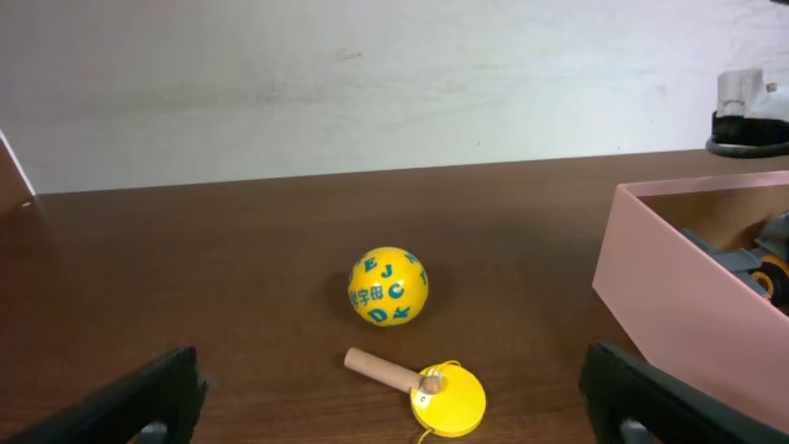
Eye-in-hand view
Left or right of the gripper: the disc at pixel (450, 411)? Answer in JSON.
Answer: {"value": "right"}
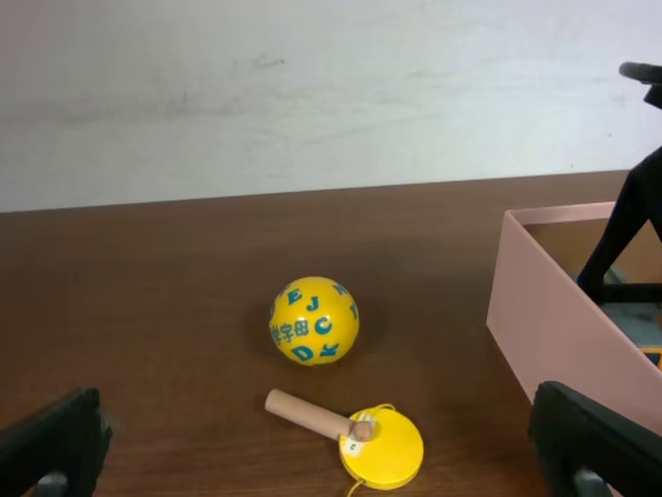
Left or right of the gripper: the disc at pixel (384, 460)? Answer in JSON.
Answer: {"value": "right"}
